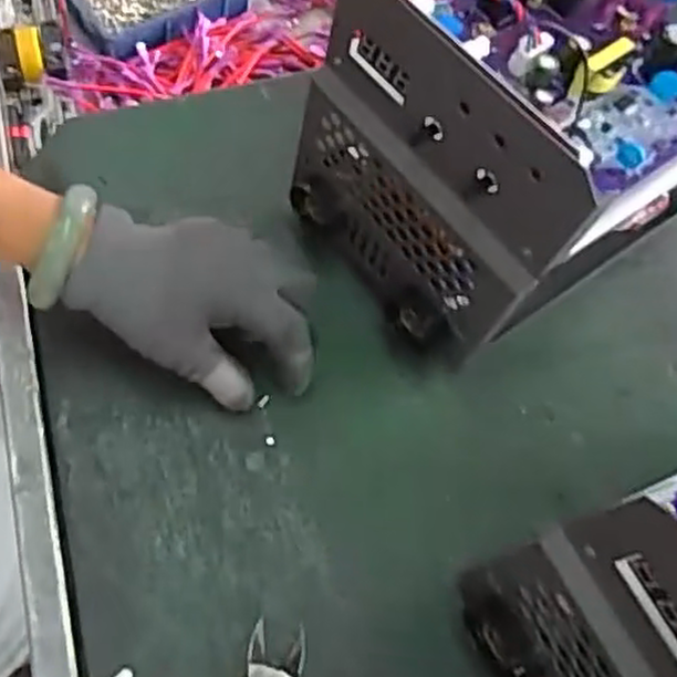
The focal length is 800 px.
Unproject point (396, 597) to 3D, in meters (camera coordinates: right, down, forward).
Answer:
(0.024, 0.128, 0.441)

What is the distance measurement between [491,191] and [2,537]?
396 millimetres

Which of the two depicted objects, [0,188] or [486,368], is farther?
[486,368]

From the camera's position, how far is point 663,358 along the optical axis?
517 mm

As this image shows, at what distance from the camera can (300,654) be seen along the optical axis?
419 mm

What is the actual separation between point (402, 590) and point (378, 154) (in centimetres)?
22.0

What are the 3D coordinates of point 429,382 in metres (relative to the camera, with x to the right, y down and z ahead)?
(0.048, 0.022, 0.487)

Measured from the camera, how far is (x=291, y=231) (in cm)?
51.4

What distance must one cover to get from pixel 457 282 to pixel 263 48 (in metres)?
0.337

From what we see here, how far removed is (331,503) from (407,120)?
0.681ft

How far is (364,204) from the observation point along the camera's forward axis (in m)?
0.444

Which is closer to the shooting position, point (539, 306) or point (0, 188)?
point (0, 188)

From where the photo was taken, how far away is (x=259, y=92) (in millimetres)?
553

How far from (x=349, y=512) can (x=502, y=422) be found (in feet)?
0.335

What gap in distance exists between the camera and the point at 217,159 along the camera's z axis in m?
0.576

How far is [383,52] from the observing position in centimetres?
37.2

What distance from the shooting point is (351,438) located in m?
0.470

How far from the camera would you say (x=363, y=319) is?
1.601 feet

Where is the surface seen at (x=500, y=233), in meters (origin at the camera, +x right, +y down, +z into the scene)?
(0.069, -0.048, 0.376)

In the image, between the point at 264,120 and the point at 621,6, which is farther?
the point at 264,120

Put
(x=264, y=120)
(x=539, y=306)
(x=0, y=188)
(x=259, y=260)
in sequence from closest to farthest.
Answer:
1. (x=0, y=188)
2. (x=259, y=260)
3. (x=539, y=306)
4. (x=264, y=120)

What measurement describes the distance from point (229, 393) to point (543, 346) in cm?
18.8

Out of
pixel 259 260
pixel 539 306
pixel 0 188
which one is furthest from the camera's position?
pixel 539 306
